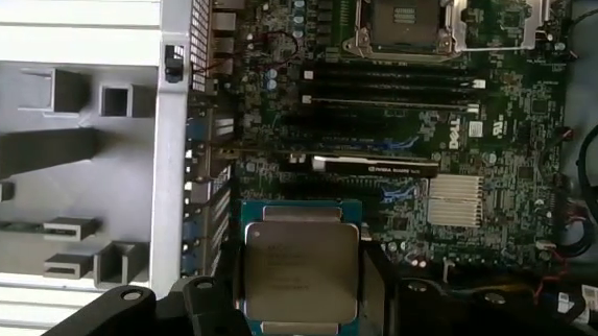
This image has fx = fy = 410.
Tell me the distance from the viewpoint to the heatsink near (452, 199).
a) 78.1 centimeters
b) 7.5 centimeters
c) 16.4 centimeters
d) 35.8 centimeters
d) 35.8 centimeters
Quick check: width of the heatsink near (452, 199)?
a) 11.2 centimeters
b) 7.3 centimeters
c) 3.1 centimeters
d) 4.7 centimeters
d) 4.7 centimeters
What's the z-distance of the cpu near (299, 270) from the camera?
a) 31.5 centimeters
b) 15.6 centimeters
b) 15.6 centimeters
